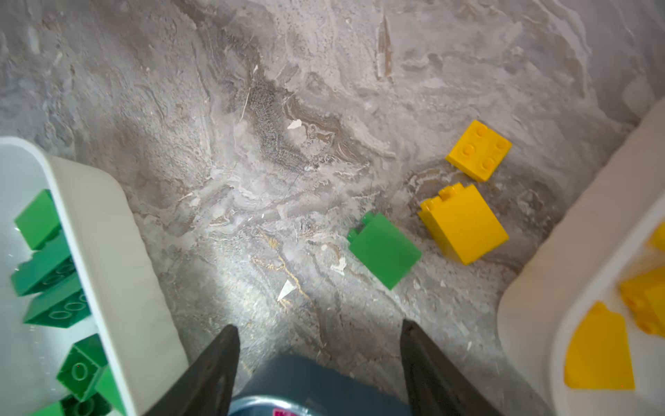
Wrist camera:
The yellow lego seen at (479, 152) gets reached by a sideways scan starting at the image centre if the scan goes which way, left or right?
right

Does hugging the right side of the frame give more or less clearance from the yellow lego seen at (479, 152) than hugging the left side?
less

